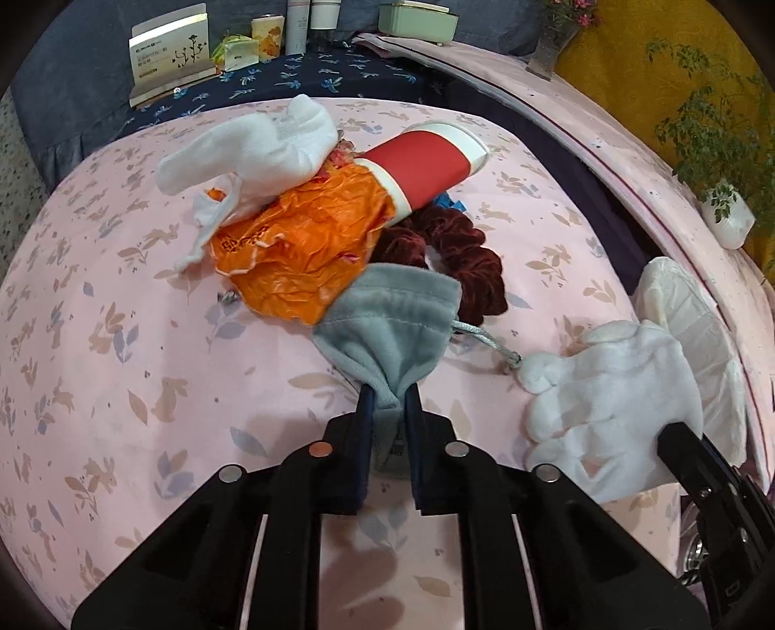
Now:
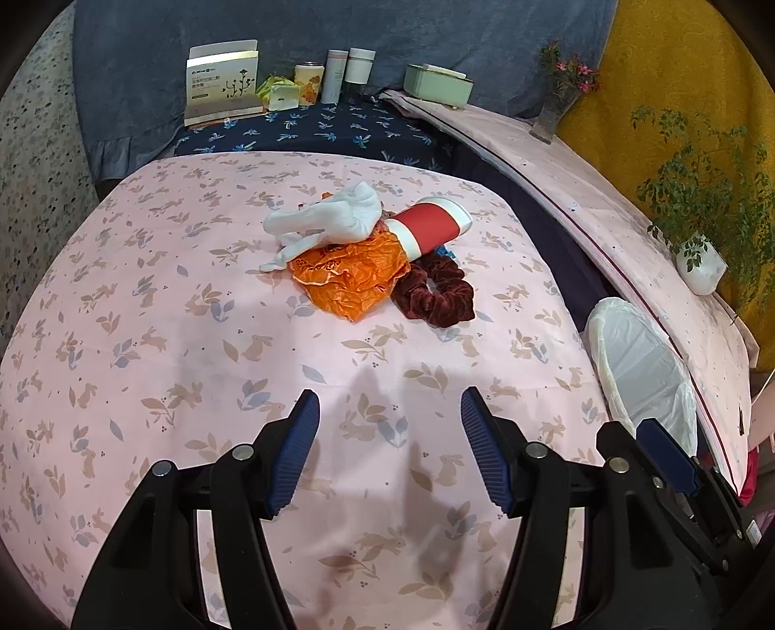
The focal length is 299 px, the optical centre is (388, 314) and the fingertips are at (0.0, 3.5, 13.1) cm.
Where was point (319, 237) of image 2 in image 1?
[236, 191]
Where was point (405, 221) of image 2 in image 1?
[383, 160]
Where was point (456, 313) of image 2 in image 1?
[478, 307]
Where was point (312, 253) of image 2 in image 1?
[243, 226]
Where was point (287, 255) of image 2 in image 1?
[204, 235]
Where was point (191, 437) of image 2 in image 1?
[118, 533]
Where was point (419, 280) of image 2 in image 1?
[412, 254]
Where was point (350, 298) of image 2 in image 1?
[300, 285]
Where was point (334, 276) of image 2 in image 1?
[263, 251]
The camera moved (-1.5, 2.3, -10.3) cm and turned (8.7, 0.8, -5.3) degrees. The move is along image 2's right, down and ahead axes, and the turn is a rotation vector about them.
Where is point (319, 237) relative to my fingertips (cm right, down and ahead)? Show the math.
Match in image 1: (236, 191)
Lens distortion: too large to triangulate
Estimated depth ≈ 23.4 cm
Right of the camera ≈ -5.7 cm
Down from the camera ≈ -6.3 cm
From the fingertips = (right, down, depth) − fingertips = (-5.7, -6.3, 23.4) − (0.0, 3.5, 13.1) = (-5.7, -9.8, 10.3) cm
If I closed now, would that point be between the fingertips? no
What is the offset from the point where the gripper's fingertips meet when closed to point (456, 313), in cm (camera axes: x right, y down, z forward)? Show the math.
Match in image 1: (478, 307)
Lens distortion: small
Without the rotation = (478, 307) rotated by (-8.7, -0.8, 5.3) degrees = (473, 361)
Shift in y = 361 − 313 = 48 px
Pixels from centre = 361 − 314 = 47 px
Depth = (focal length × move down − pixels from centre × move ahead) ÷ shift = (299 × 2.3 − 47 × (-10.3)) ÷ 48 = (687.7 − (-484.1)) ÷ 48 = 1171.8 ÷ 48 = 24.4 cm
Right of the camera = (x − centre x) × depth ÷ focal length = (456 − 388) × 24.4 ÷ 299 = 5.5 cm
Down from the camera = (y − centre y) × depth ÷ focal length = (313 − 314) × 24.4 ÷ 299 = -0.1 cm
From the fingertips = (right, down, depth) − fingertips = (5.5, -0.1, 24.4) − (0.0, 3.5, 13.1) = (5.5, -3.6, 11.3) cm
If I closed now, would that point be between the fingertips? no
